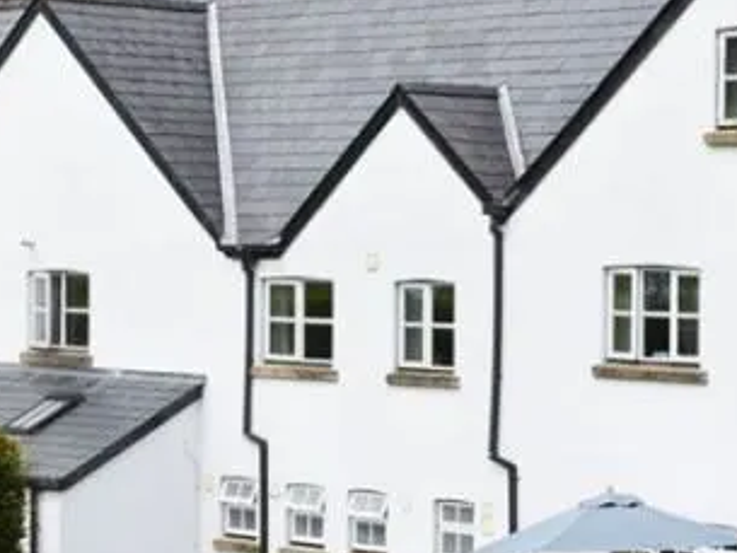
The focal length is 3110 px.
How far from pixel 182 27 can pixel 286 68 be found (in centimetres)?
200

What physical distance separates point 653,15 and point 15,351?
10023 mm

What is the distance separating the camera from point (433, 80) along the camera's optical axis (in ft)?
128

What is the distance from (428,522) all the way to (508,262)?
10.6 feet

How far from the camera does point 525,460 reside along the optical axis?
34.8 m

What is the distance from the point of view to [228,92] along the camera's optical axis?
41.6 meters

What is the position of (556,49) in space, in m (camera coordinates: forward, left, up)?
(37.99, -2.25, 2.73)

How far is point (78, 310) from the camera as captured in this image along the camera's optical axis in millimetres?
40740

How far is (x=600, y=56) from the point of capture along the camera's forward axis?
123 feet

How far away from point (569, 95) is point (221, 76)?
6.51 metres

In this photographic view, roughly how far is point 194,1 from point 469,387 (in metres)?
10.3

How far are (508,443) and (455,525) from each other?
4.35ft

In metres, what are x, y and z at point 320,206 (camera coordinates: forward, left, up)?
(37.22, 0.58, 0.83)

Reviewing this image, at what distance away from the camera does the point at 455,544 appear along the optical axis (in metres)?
35.7

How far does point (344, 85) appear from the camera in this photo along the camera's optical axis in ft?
132

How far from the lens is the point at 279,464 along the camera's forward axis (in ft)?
124

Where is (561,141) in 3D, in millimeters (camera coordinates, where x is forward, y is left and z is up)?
(34255, -2084, 1466)

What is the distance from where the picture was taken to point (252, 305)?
125 ft
